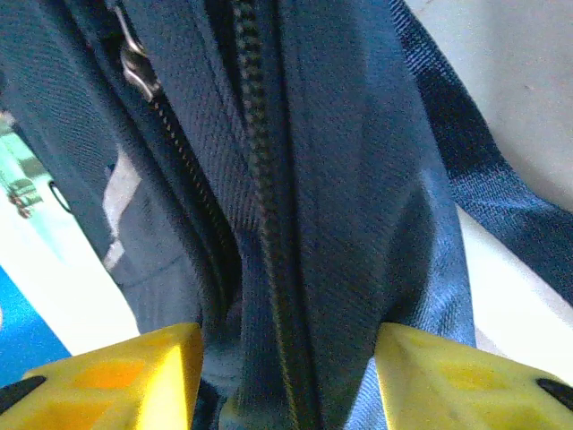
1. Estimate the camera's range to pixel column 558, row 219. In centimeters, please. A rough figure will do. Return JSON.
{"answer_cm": 11}
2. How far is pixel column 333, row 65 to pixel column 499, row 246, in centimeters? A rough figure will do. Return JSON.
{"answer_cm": 9}
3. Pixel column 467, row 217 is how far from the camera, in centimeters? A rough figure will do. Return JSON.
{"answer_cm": 13}
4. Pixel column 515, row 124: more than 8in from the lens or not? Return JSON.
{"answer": false}
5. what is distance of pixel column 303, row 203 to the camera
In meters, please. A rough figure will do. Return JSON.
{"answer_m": 0.08}
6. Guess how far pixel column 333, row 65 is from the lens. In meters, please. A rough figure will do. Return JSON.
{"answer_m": 0.07}
